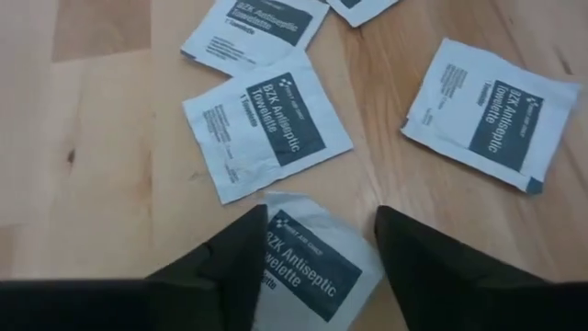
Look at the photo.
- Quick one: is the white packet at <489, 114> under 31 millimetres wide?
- no
